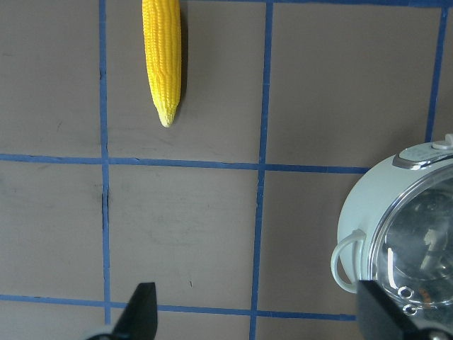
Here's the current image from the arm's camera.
Before grasping the corn located at (161, 13), what lateral and vertical alignment move is needed? Reply in plain English. Answer: Correction is 10.2 centimetres to the left and 23.5 centimetres up.
